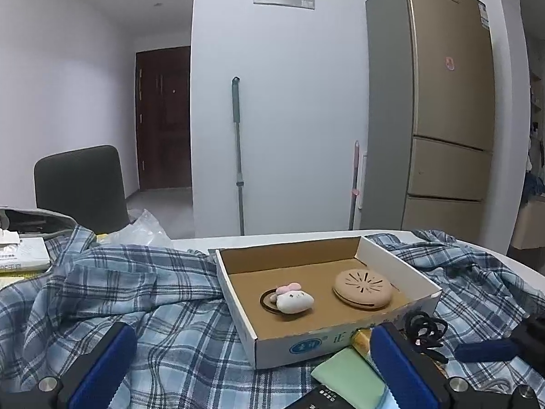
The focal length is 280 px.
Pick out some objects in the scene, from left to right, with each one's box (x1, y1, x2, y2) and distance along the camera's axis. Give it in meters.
- dark office chair: [34, 145, 129, 234], 0.883 m
- clear plastic bag: [98, 210, 173, 248], 0.423 m
- shallow cardboard box: [215, 237, 441, 369], 0.221 m
- round beige case: [333, 269, 393, 310], 0.339 m
- black coiled cable: [404, 310, 448, 364], 0.262 m

